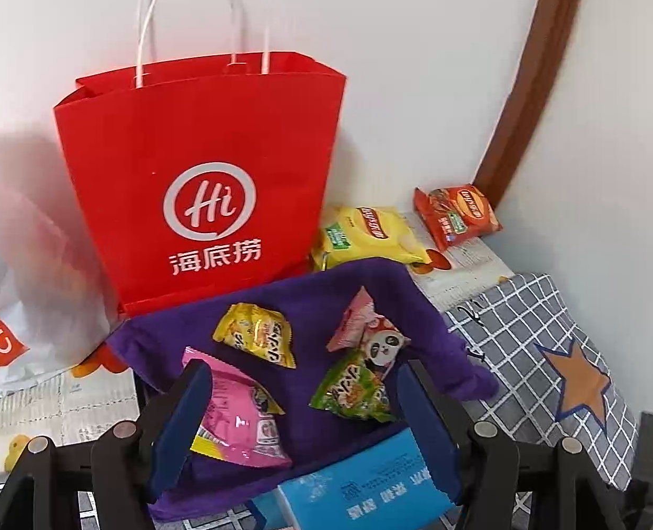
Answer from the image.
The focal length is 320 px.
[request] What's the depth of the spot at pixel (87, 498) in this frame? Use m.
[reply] 0.173 m
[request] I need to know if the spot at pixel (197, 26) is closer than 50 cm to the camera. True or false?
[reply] True
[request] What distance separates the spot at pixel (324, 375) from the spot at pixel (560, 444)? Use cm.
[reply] 28.1 cm
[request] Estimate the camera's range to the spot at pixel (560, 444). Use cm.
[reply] 6.5 cm
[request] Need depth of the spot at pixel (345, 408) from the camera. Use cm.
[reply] 27.4 cm
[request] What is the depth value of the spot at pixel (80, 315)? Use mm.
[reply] 259 mm
